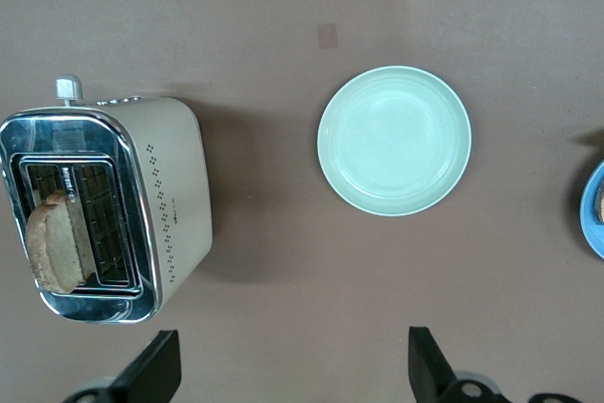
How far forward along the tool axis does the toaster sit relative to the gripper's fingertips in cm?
About 26.8 cm.

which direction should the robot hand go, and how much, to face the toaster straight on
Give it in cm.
22.7 cm left, 1.8 cm up.

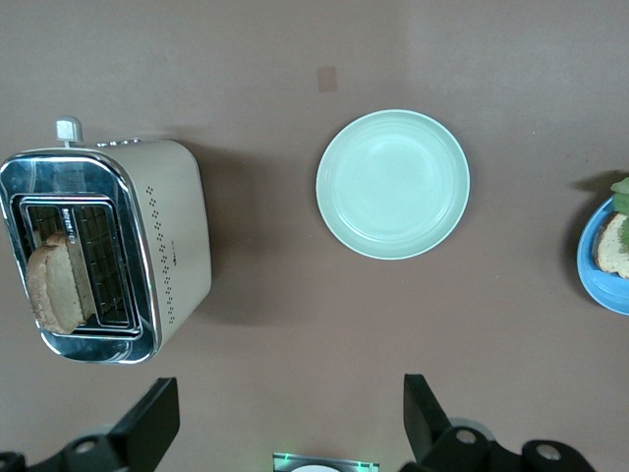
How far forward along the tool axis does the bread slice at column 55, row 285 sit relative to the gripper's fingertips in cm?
About 21.9 cm.

